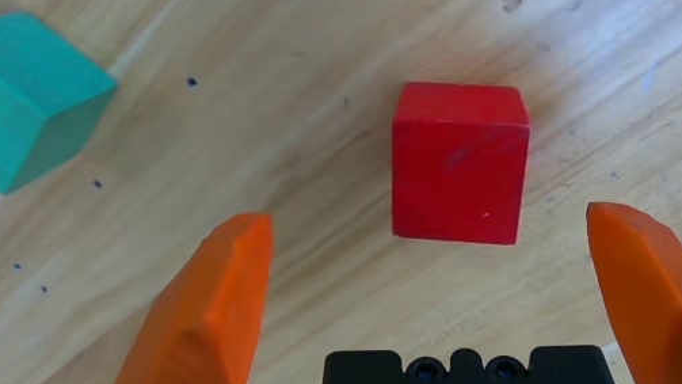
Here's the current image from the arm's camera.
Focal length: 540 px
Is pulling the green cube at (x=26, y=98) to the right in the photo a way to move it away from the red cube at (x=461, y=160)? no
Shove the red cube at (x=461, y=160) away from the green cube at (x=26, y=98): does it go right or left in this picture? right
